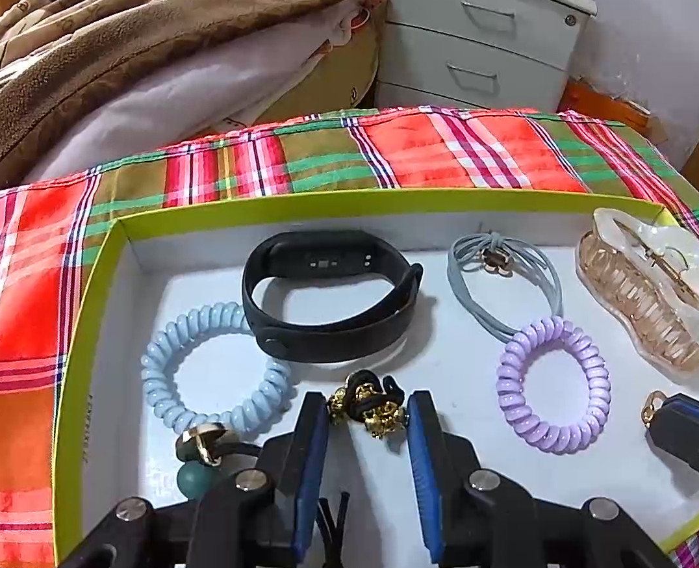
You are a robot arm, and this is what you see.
Which has the larger distance to the camera, the surface at (139, 294) or the surface at (84, 82)?
Answer: The surface at (84, 82)
Which has the larger distance to the camera, the surface at (34, 437) or the surface at (597, 149)?
Answer: The surface at (597, 149)
Which has the larger distance to the camera, the surface at (159, 43) or the surface at (604, 403)?
Answer: The surface at (159, 43)
Say the depth of the surface at (637, 444).
Answer: 0.122 metres
What distance separates the surface at (637, 444) from the surface at (34, 437)?
Answer: 0.240 metres
